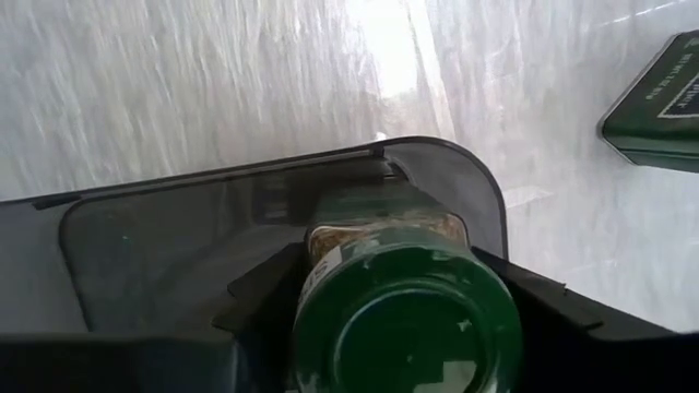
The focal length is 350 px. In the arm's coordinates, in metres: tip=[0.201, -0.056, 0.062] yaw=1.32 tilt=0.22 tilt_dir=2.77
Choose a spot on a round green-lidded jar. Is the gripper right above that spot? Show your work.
Round green-lidded jar: at (406, 317)
Where the gripper would land: (388, 257)
Gap right in the image ~ -0.003 m
Gap up in the image ~ 0.003 m
Image right, in the arm's axes = (cos(yaw), sin(yaw)) = (cos(1.32), sin(1.32)) = (0.248, 0.969)
Image up, in the arm's axes = (-sin(yaw), cos(yaw)) = (-0.969, 0.248)
Move = gap right * image right + gap up * image up = -0.003 * (0.248, 0.969) + 0.003 * (-0.969, 0.248) = (-0.004, -0.002) m
Goal = tip + move = (0.201, -0.056) + (-0.004, -0.002) = (0.197, -0.058) m
Distance to move = sqrt((-0.004)**2 + (-0.002)**2) = 0.004 m
Lined up (within 0.02 m)? 0.004 < 0.02, so yes
